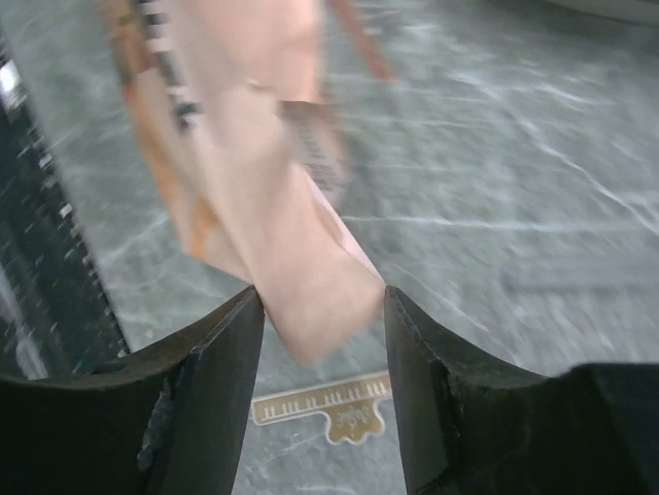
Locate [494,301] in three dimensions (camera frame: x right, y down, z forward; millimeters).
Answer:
(125, 45, 320)

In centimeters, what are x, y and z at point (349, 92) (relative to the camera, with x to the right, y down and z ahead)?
(0.9, -11.4, 30.2)

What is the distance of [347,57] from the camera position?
0.986 feet

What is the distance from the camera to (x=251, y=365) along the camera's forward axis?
12.8cm

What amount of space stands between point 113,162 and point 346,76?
184mm

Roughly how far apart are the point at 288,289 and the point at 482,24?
0.27 m

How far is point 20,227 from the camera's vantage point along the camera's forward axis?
29.5 centimetres

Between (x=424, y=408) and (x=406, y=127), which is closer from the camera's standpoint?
(x=424, y=408)

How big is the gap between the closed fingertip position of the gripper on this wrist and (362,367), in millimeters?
188

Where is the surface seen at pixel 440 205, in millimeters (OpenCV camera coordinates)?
(79, -31, 312)

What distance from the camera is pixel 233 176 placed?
0.14 m

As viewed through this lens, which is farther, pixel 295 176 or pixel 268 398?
pixel 268 398

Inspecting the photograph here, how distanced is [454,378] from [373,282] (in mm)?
83

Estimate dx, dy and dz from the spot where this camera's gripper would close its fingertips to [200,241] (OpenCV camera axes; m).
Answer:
(-0.057, -0.020, 0.034)

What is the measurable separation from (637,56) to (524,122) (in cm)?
10.4

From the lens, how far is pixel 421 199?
311 mm

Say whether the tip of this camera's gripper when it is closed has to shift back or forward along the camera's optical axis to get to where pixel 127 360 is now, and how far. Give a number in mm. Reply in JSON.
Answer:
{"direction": "back", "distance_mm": 67}

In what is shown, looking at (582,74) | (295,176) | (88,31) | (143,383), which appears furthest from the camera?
(582,74)

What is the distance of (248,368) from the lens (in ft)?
0.42

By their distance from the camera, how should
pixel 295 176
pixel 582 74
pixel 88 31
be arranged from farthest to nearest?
pixel 582 74
pixel 88 31
pixel 295 176

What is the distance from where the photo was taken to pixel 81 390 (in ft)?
0.15

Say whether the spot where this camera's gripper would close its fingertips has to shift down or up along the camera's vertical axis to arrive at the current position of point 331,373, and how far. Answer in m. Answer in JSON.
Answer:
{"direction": "down", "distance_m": 0.082}

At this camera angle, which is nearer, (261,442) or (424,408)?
(424,408)

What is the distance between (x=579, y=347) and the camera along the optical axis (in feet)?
1.07

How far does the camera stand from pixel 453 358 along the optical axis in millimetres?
82

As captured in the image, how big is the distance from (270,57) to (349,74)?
0.14 meters

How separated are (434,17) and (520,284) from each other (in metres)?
0.22
